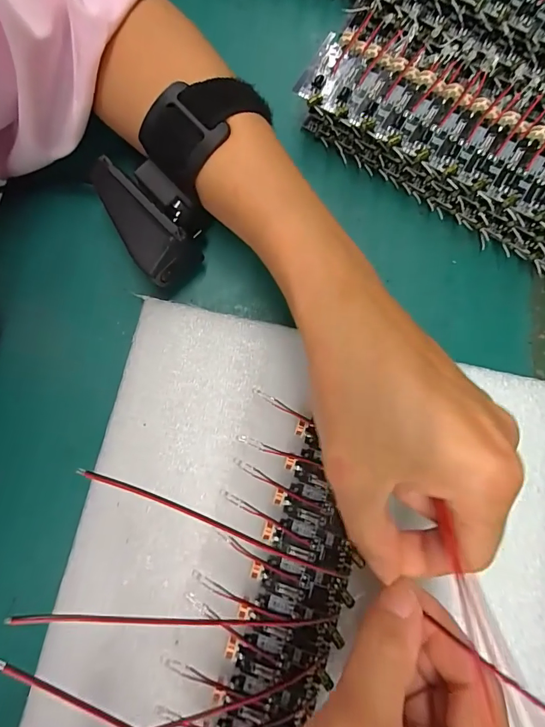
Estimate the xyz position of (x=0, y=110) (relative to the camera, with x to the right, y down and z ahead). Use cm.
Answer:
(-12.9, -12.0, 17.3)

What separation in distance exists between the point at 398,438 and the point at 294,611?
0.354 feet

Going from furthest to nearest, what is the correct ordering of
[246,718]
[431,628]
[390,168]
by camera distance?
[390,168], [246,718], [431,628]

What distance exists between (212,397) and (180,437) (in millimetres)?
24

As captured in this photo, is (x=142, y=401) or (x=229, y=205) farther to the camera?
(x=142, y=401)

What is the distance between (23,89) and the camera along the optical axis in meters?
0.16

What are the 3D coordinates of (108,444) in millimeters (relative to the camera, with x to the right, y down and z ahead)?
(-80, 37, 205)

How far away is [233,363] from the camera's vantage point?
21.0 centimetres

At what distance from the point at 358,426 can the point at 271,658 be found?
12.0cm

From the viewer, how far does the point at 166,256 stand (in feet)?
0.60

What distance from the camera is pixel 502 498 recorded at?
133mm

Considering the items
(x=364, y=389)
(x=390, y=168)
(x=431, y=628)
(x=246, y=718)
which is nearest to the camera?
(x=364, y=389)

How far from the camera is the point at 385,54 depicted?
0.20m

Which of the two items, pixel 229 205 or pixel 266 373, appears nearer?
pixel 229 205

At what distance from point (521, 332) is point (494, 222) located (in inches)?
2.41

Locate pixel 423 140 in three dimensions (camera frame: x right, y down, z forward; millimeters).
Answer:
(77, -115, 196)

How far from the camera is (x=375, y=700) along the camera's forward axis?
5.47 inches

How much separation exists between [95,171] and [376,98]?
0.15m

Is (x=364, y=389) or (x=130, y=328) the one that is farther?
(x=130, y=328)

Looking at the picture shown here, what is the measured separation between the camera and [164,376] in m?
0.21

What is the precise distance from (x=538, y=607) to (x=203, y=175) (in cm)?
23.9

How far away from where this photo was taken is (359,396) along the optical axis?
14.0 centimetres

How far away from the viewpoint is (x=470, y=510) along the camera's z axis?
0.14 meters
